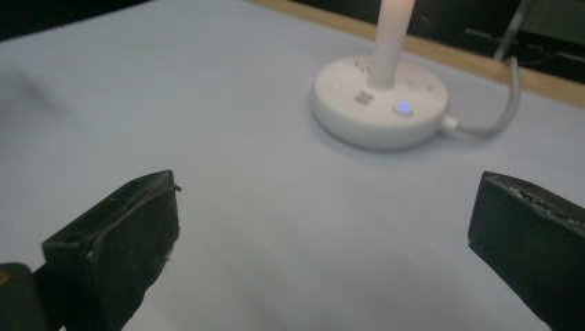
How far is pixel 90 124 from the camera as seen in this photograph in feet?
0.903

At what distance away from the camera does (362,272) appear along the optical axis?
0.175 meters

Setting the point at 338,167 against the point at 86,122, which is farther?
the point at 86,122

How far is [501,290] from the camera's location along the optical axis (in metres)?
0.166

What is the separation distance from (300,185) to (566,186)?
195 mm

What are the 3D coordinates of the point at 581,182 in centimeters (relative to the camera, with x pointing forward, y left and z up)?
(22.0, -21.4, -1.3)

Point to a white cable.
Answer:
(502, 124)

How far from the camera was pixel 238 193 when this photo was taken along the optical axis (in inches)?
8.56

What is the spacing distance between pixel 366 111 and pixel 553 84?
0.927 feet

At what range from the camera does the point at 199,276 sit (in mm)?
175

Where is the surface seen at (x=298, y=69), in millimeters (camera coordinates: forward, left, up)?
(344, -8, 110)

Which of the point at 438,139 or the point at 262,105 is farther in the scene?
the point at 262,105

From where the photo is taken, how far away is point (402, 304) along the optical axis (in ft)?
0.532

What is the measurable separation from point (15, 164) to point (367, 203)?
278mm

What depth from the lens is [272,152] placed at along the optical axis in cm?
24.8

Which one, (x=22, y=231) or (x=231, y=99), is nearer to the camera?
(x=22, y=231)

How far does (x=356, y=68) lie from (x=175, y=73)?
0.661 feet

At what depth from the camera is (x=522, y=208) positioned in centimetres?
7.2
